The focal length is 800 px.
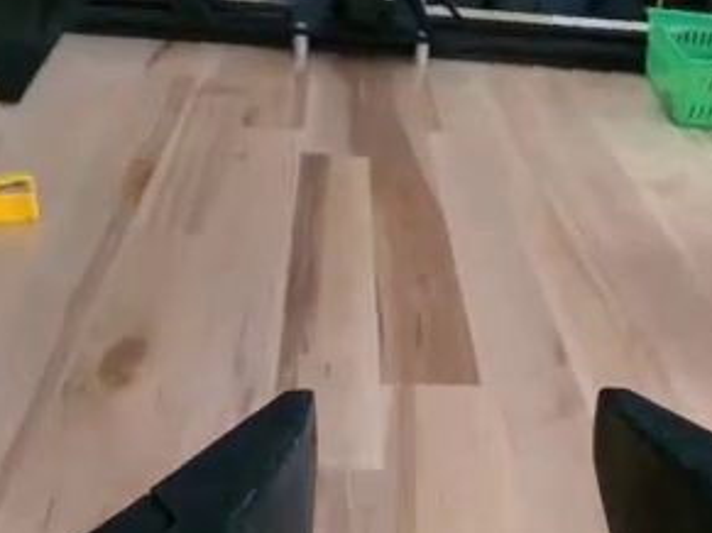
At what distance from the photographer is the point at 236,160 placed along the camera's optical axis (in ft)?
1.68

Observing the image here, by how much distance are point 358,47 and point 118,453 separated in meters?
0.50

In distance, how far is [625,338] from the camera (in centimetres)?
37.5

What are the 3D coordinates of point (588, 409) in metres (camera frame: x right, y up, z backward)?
(0.099, -0.061, -0.331)

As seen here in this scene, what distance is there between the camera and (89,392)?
0.32 meters

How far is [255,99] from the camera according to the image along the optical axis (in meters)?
0.61

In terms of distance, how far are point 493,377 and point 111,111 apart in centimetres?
35.8

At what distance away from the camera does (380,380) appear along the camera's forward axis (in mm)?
340

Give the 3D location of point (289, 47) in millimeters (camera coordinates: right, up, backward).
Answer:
(-58, 194, -713)

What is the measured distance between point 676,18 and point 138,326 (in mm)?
577

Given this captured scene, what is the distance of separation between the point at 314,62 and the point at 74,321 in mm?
393

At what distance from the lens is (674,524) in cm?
8.0

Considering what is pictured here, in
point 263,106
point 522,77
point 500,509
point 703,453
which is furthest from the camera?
point 522,77

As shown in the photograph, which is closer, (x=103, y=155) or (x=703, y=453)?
(x=703, y=453)

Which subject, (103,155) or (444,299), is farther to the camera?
(103,155)

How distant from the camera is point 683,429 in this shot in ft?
0.29

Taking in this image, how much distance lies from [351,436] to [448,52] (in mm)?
497

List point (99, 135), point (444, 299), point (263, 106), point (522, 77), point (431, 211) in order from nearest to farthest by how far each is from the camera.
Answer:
point (444, 299)
point (431, 211)
point (99, 135)
point (263, 106)
point (522, 77)

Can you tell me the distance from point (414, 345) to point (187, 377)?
0.334 feet

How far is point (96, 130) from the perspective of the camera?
21.18 inches

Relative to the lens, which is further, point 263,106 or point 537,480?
point 263,106

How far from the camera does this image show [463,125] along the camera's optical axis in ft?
1.93

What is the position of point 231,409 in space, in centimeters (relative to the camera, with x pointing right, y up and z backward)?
(-4.9, -5.7, -31.9)
